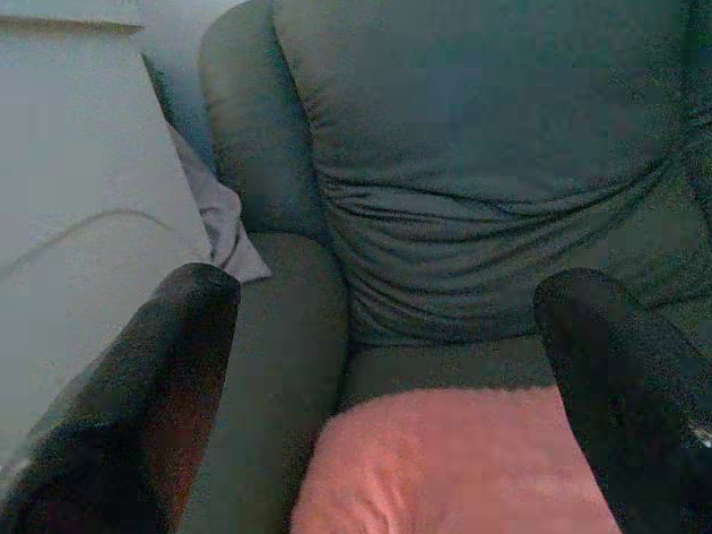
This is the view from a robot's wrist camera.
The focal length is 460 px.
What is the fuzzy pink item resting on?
The seat of a dark grey-green armchair or sofa.
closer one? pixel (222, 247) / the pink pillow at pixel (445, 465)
the pink pillow at pixel (445, 465)
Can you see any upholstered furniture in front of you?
Yes, there is.
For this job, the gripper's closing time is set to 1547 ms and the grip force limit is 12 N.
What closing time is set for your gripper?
1547 ms
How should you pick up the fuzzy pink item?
Pinch a fold of it gently and lift slowly.
